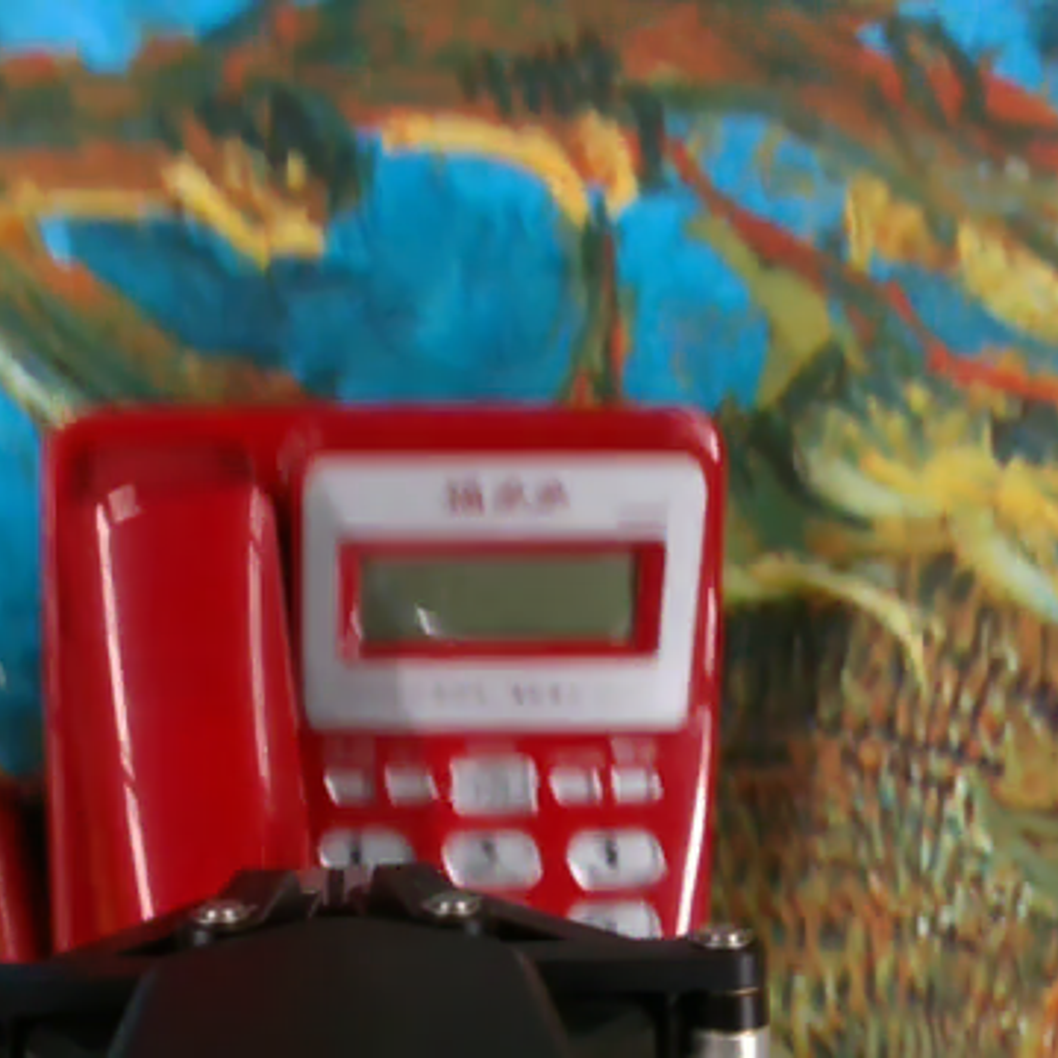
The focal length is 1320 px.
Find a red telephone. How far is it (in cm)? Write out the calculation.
Pixel: (474, 545)
Edges: (47, 680), (714, 667)
Span in the image = sqrt((714 - 47)^2 + (680 - 667)^2) = 667 px
Real span: about 15.8 cm
Depth = focal length * real span / span in the image = 1320 * 15.8 / 667 = 31.3 cm
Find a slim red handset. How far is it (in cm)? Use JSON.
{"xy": [174, 739], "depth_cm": 29.2}
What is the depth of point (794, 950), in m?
0.367
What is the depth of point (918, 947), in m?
0.366
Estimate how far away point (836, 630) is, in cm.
36.5
